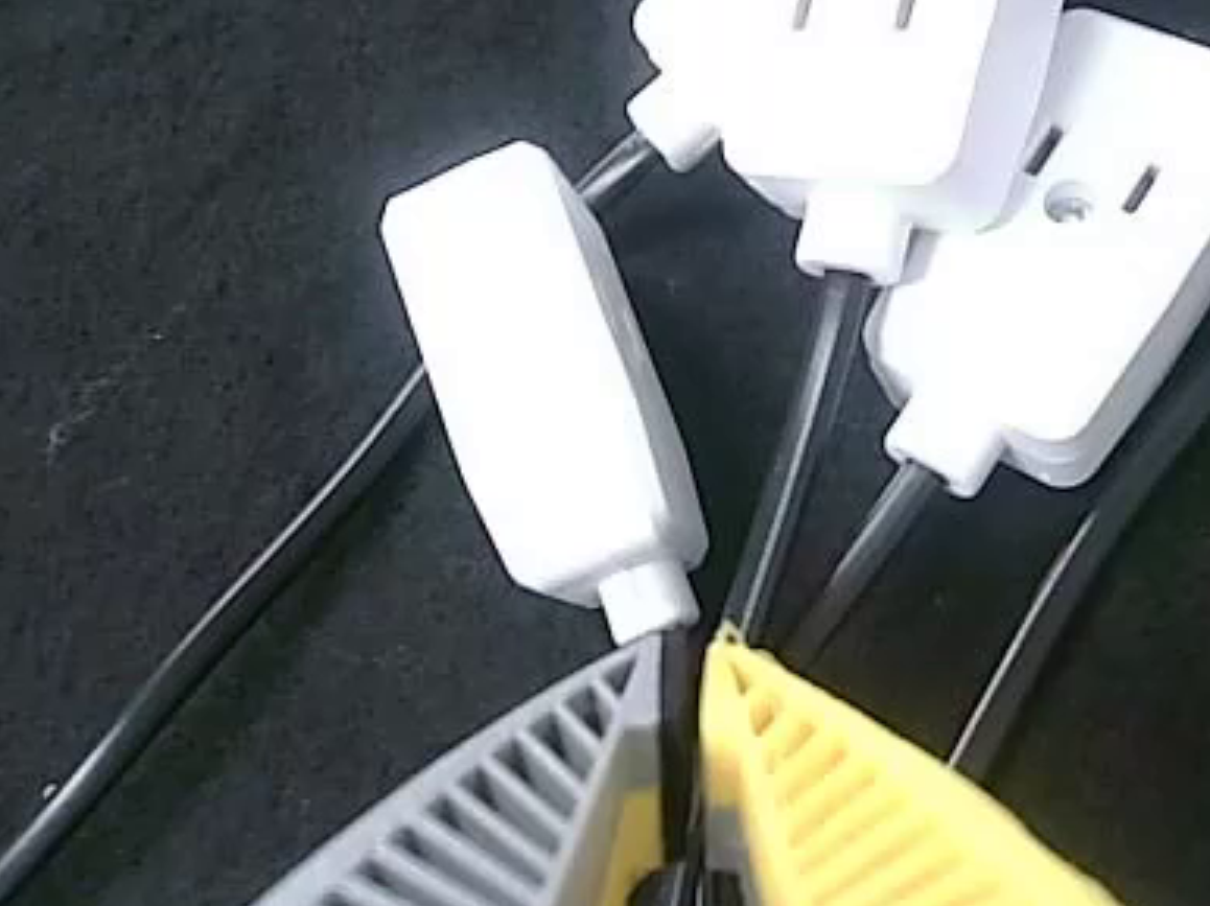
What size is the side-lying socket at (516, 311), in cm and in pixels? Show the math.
Real size ~ 5.2 cm
Opposite edges: (461, 165), (617, 579)
Size in pixels = sqrt((617 - 461)**2 + (579 - 165)**2) = 442 px
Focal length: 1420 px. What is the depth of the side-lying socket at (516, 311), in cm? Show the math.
Distance from the camera = focal length * real size / size in pixels = 1420 * 5.2 / 442 = 16.7 cm
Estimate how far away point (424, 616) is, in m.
0.182
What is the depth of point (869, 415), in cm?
17.7
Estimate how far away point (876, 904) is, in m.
0.097
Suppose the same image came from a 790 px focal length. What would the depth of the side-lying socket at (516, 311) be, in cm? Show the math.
Distance from the camera = focal length * real size / size in pixels = 790 * 5.2 / 442 = 9.3 cm
